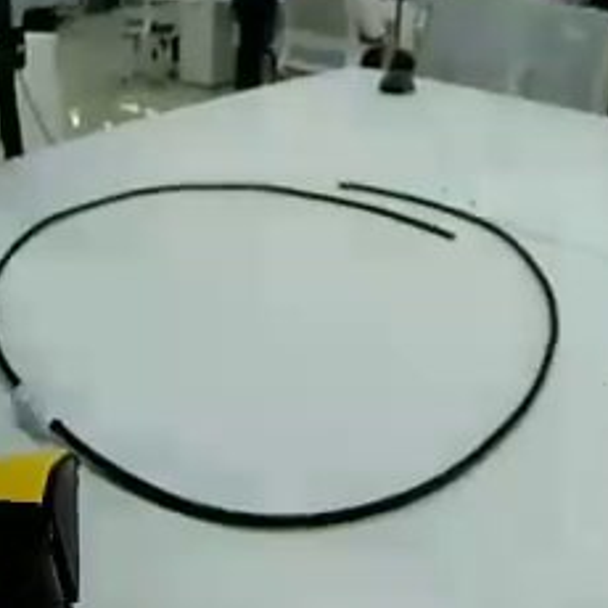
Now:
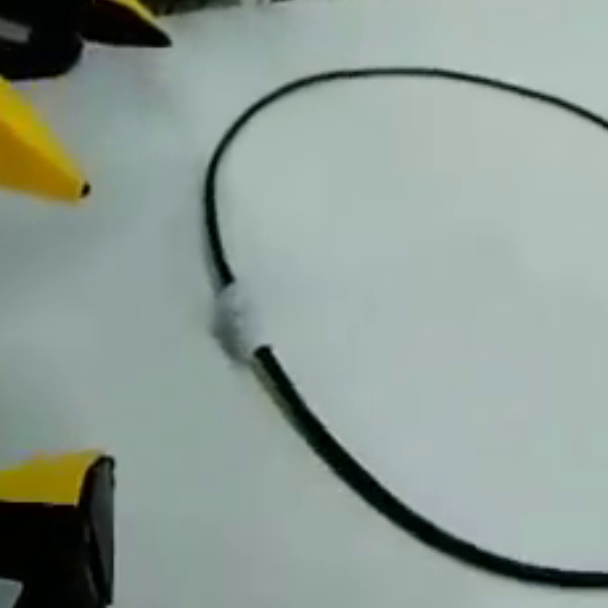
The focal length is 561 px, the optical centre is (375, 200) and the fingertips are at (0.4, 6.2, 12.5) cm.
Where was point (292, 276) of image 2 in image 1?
[67, 366]
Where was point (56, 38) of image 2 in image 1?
out of view
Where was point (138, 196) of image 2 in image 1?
out of view
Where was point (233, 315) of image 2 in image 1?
[27, 406]
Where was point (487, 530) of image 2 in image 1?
[270, 500]
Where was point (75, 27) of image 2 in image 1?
out of view
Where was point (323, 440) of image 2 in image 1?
[119, 474]
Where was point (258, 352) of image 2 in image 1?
[52, 426]
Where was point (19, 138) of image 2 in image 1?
out of view
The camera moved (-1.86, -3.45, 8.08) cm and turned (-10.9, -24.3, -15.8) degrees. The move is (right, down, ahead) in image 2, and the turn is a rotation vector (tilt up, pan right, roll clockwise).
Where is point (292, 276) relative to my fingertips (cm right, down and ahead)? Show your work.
Match in image 1: (67, 366)
Lens distortion: too large to triangulate
Estimated depth ≈ 27.5 cm
Right of the camera ≈ -4.2 cm
Down from the camera ≈ 3.8 cm
Offset = (right, down, depth) - fingertips = (-4.2, 3.8, 27.5) - (0.4, 6.2, 12.5) = (-4.6, -2.4, 15.0) cm
Is that point where the fingertips would close? no
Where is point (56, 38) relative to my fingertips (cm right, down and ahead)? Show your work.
Match in image 1: out of view, so can't triangulate
Estimated depth ≈ 23.2 cm
Right of the camera ≈ -15.5 cm
Down from the camera ≈ -7.9 cm
Offset = (right, down, depth) - fingertips = (-15.5, -7.9, 23.2) - (0.4, 6.2, 12.5) = (-15.9, -14.1, 10.7) cm
Is that point where the fingertips would close? no
